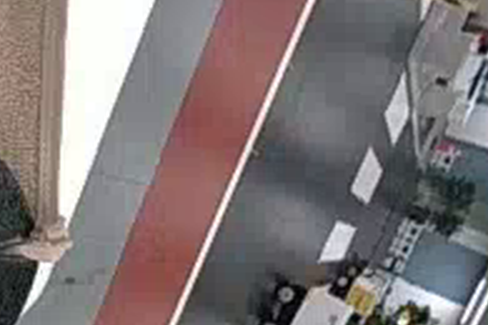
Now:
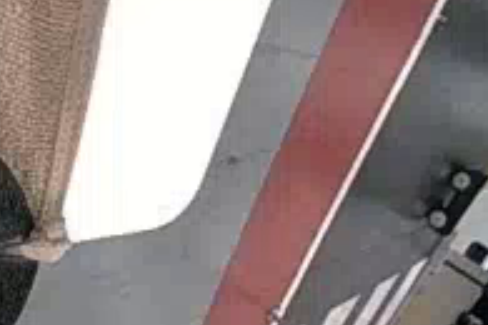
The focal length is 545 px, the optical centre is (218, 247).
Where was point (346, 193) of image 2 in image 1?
[183, 310]
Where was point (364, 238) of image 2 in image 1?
out of view
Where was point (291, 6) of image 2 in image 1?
[122, 138]
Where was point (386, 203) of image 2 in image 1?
[221, 318]
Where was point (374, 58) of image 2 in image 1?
[198, 186]
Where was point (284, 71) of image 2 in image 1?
[117, 195]
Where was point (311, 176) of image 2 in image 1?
[148, 294]
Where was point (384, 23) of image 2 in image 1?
[205, 156]
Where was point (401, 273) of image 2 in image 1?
out of view
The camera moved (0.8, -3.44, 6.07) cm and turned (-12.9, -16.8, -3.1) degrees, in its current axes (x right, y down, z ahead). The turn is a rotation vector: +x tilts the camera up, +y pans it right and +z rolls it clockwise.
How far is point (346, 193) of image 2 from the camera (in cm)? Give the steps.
In image 1: (183, 310)
Lens distortion: small
Corrected for the turn = (183, 310) rotated by (12.9, 16.8, 3.1) degrees = (346, 188)
Disparity in y = 188 - 193 = -5 px, too small to triangulate
Depth by eye ≈ 308.4 cm
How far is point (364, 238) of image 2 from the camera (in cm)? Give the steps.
In image 1: out of view, so can't triangulate
Depth by eye ≈ 389.6 cm
